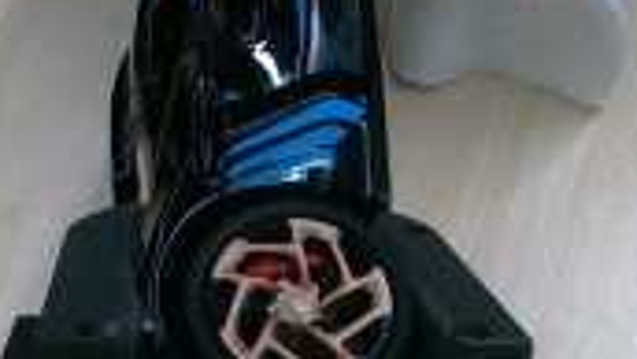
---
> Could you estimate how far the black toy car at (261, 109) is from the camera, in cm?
10.0 cm.
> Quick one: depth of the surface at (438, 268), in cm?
The depth is 8.5 cm.
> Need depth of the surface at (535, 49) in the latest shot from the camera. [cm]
17.2 cm.
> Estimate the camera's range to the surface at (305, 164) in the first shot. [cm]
Roughly 9.6 cm from the viewpoint.
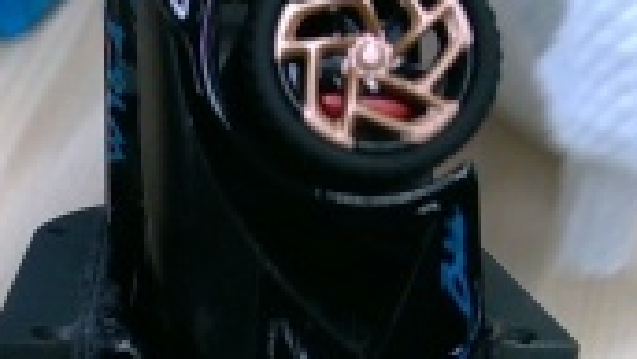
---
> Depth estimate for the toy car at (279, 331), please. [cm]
7.1 cm or so.
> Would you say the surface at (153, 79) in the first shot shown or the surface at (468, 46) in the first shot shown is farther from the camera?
It would be the surface at (468, 46) in the first shot shown.
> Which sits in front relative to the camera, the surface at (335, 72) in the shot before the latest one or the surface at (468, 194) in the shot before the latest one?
It looks like the surface at (335, 72) in the shot before the latest one is nearer.
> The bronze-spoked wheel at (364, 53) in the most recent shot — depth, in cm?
It's roughly 7.2 cm from the lens.
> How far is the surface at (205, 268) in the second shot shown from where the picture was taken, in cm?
Roughly 7.3 cm.
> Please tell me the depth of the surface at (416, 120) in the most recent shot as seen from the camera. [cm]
Approximately 7.4 cm.
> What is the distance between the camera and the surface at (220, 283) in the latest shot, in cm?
I'd estimate 7.3 cm.
